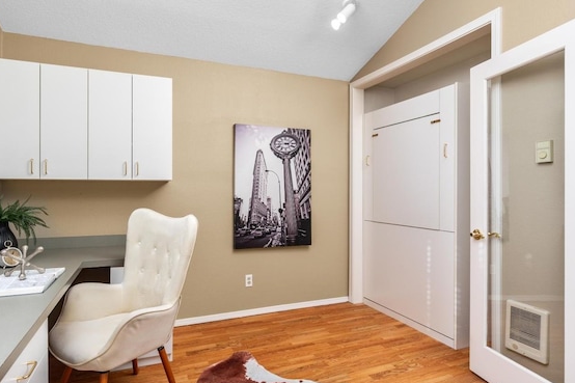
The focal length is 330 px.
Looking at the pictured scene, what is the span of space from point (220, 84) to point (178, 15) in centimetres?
67

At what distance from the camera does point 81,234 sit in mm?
2596

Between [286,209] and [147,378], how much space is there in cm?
183

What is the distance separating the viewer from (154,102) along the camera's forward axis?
2519 millimetres

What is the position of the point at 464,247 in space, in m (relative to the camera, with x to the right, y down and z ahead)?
(1.39, 0.44, 2.70)

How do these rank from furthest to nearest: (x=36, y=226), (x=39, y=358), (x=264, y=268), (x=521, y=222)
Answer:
1. (x=264, y=268)
2. (x=36, y=226)
3. (x=521, y=222)
4. (x=39, y=358)

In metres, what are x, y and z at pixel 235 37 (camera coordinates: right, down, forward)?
(-0.45, -1.32, 2.88)

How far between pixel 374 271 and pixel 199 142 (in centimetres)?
217

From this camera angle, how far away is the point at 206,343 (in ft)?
8.52

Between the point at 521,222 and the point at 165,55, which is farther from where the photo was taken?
the point at 165,55

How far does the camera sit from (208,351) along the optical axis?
2456mm

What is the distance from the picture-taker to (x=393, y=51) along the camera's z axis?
313cm

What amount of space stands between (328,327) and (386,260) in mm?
892

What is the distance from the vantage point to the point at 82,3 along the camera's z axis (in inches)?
92.2

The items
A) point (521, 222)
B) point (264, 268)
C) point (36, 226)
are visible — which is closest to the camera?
point (521, 222)

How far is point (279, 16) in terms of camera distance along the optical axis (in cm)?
279

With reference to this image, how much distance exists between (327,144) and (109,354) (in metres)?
2.73

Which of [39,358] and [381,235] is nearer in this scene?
[39,358]

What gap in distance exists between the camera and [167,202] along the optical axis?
288 centimetres

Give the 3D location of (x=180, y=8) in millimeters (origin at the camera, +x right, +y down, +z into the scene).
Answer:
(-823, -1394, 2543)

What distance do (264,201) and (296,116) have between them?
36.8 inches

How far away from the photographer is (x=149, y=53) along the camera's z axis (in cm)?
281
